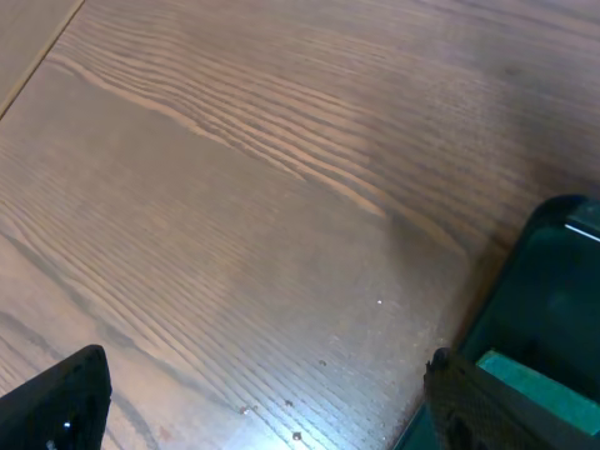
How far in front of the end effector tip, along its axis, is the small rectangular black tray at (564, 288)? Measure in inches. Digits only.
6
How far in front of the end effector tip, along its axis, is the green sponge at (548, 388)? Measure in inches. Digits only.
4
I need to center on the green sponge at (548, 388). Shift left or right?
right
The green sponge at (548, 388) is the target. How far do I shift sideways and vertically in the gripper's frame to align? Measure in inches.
6 right, 4 down
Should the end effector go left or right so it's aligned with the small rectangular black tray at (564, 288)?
right
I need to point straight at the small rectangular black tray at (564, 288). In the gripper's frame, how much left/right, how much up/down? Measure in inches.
8 right, 3 down
